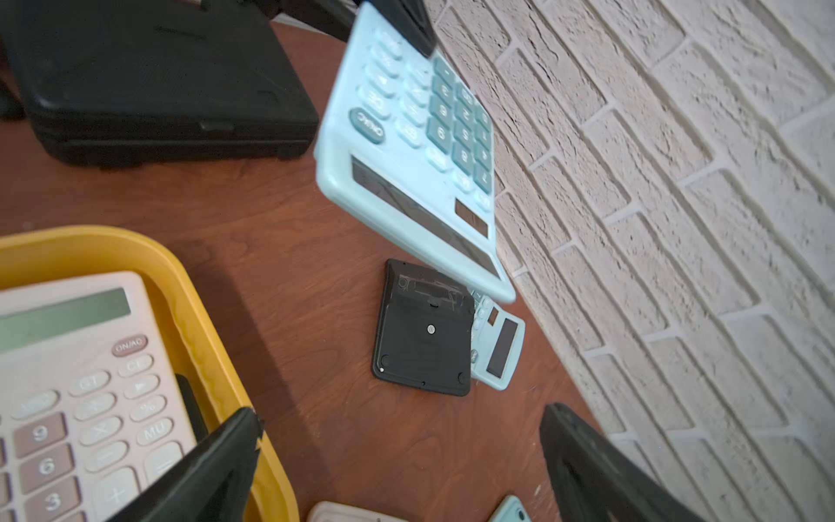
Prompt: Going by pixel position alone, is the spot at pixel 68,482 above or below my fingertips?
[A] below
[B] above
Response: [A]

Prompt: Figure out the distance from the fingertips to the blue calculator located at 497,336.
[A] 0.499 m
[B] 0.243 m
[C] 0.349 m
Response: [C]

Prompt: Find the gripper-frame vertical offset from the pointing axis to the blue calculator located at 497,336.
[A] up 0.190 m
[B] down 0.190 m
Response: [B]

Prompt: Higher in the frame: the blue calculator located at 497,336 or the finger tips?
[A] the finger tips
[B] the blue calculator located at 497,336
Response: [B]

